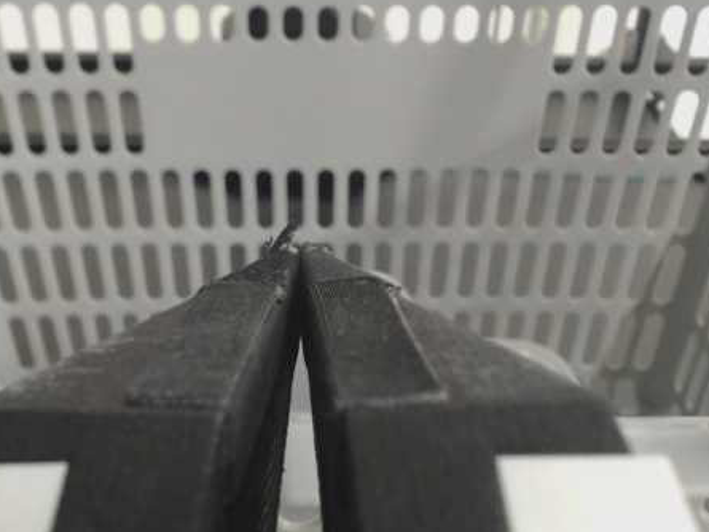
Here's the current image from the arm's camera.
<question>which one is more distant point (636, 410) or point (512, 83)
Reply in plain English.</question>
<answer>Point (636, 410) is deeper.</answer>
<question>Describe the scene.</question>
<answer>Two dark, tapered gripper fingers reach in from the bottom of the view, with their tips close together and looking frayed. Behind them is a light grey plastic wall with rows of slots and a plain panel near the top. White patches show at the lower left and lower right.</answer>
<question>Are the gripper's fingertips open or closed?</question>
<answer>Closed</answer>
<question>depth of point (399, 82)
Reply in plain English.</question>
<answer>It's roughly 44.6 cm from the lens.</answer>
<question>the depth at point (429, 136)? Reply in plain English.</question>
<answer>The depth is 46.6 cm.</answer>
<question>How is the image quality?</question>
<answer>The picture is somewhat soft and grainy, with muted colours.</answer>
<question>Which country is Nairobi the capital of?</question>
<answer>Kenya</answer>
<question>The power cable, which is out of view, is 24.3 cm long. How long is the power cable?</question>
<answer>24.3 cm</answer>
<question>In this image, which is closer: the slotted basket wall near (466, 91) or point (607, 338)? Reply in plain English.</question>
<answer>the slotted basket wall near (466, 91)</answer>
